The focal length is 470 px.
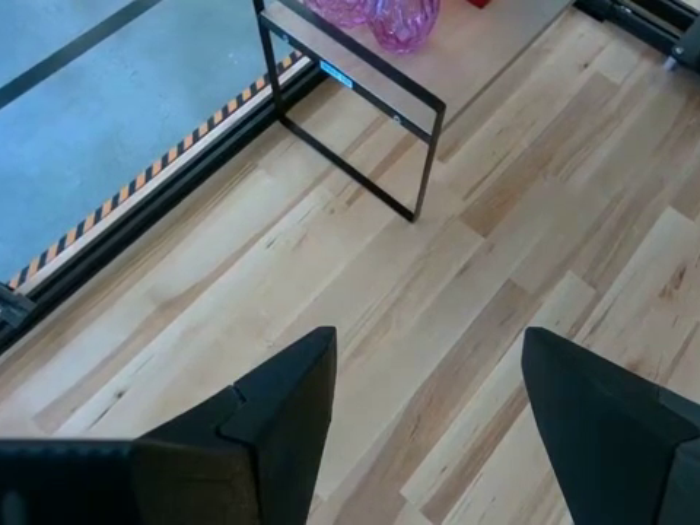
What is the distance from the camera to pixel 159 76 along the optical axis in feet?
5.574

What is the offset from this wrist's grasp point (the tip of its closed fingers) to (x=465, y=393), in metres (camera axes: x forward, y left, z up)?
(0.333, -0.090, -0.104)

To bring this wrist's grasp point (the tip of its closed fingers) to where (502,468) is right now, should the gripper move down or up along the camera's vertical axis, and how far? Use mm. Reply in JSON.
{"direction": "down", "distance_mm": 167}

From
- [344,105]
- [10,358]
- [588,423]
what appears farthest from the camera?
[344,105]

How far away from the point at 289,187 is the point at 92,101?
57.52 inches

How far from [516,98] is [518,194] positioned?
13.7 centimetres

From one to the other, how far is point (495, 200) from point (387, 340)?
199 mm

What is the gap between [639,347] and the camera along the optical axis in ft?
1.467

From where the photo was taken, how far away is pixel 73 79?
1702 mm

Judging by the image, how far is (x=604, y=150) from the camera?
1.754ft

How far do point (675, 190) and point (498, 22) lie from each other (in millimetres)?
293

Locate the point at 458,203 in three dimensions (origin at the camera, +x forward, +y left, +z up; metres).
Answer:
(0.516, -0.121, 0.066)

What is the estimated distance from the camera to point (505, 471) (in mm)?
413

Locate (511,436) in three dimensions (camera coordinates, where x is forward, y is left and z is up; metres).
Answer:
(0.424, -0.150, -0.162)

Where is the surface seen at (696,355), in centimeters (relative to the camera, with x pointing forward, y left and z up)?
(44.2, -34.9, -9.3)

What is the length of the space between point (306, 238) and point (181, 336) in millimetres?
156

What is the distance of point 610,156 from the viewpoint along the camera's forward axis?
53.1 cm

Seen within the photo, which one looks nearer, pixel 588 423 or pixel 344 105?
pixel 588 423

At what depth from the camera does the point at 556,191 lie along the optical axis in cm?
51.7

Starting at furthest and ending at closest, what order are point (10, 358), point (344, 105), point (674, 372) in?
point (344, 105) > point (10, 358) > point (674, 372)

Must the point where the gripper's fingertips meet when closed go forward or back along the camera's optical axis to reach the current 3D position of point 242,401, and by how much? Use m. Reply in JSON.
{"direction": "back", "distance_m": 0.038}

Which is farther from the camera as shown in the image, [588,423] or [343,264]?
[343,264]

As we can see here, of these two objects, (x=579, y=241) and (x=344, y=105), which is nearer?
(x=579, y=241)

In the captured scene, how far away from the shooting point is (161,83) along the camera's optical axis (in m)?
1.688

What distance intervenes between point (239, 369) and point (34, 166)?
1482mm

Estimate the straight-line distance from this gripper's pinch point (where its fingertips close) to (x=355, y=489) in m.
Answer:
0.356

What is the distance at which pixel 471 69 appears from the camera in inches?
15.71
